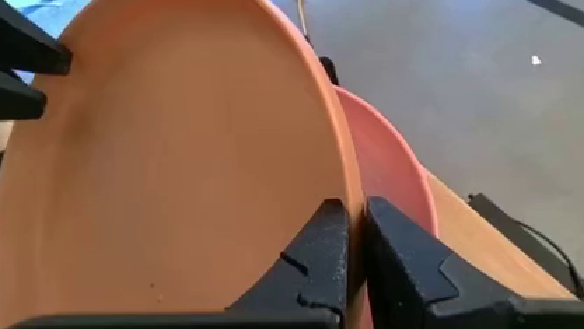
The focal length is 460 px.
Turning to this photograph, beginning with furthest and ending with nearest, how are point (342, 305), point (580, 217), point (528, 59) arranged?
point (528, 59) > point (580, 217) > point (342, 305)

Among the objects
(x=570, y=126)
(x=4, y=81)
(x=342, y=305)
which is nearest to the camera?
(x=342, y=305)

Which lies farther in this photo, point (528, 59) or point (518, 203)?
point (528, 59)

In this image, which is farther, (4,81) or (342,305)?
(4,81)

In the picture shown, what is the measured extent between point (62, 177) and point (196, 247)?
0.084m

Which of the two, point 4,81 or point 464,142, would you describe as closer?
point 4,81

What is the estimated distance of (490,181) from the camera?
1331 mm

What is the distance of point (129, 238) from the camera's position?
18.9cm

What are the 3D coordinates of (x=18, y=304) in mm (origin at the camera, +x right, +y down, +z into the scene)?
(-113, 58, 196)

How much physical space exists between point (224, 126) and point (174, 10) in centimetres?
4.9

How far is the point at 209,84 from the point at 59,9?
267.0 cm

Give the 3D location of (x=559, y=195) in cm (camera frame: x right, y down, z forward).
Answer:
(76.1, 8.7, 125.8)

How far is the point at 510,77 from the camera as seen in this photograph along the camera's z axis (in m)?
1.540

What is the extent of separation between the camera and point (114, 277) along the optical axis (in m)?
0.189

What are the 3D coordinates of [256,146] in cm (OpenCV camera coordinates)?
(-1.1, -0.6, 14.9)

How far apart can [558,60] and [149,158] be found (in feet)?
5.612

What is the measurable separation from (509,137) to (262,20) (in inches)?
56.83

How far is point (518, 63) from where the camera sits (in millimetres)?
1565

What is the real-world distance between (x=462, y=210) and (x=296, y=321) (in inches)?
8.57

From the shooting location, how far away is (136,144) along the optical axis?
190 mm

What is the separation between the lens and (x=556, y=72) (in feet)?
4.938

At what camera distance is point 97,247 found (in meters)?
0.196

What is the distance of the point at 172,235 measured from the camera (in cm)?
17.7
